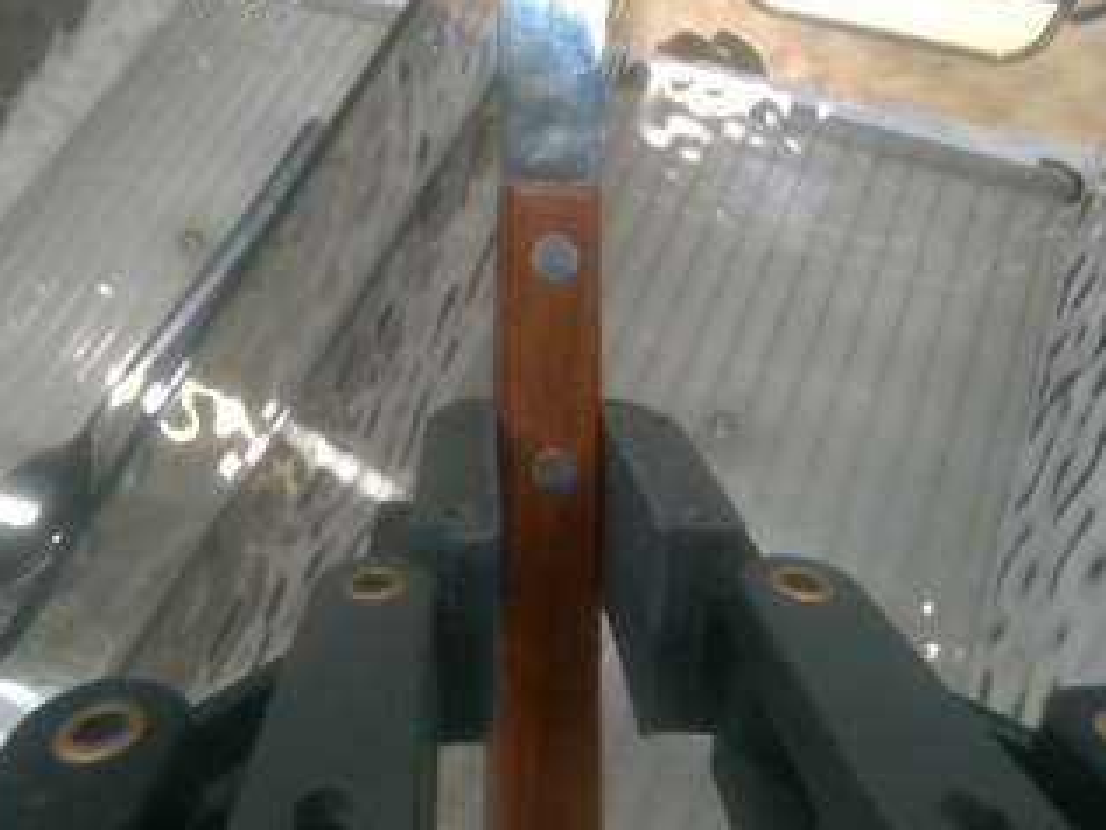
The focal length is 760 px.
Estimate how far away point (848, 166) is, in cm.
24.7
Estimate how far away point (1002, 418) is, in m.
0.207
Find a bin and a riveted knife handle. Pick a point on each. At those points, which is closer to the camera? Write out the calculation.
Bin: at (859, 341), depth ~ 22.1 cm
Riveted knife handle: at (547, 341), depth ~ 8.7 cm
Compare the depths: 8.7 < 22.1
Closer to the camera: riveted knife handle
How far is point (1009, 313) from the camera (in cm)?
22.1
